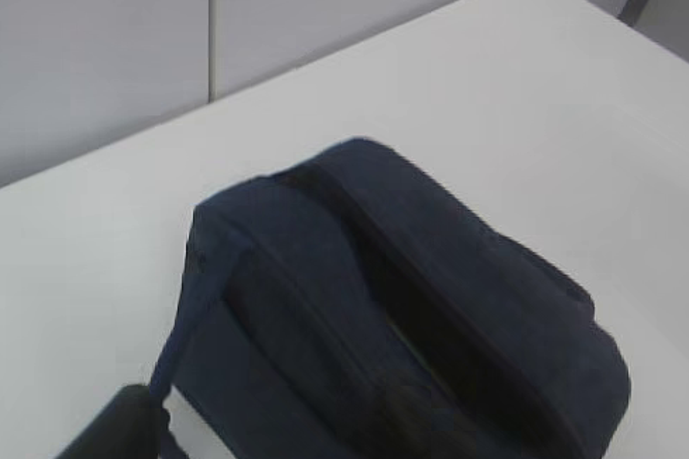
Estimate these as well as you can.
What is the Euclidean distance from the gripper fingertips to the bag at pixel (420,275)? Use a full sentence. The straight-line distance between the gripper tips and the bag at pixel (420,275) is 23.3 cm.
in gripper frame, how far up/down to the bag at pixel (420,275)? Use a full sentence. In the gripper frame, the vertical correction needed to align with the bag at pixel (420,275) is 6.0 cm down.
